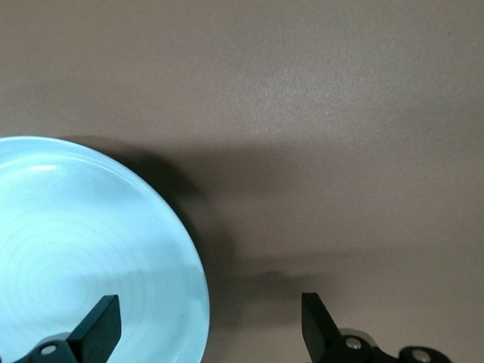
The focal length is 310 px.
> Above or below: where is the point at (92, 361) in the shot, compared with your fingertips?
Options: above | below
below
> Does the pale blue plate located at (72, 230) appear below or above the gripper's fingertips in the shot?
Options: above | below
above
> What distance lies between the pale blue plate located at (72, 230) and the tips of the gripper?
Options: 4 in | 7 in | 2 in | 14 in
4 in
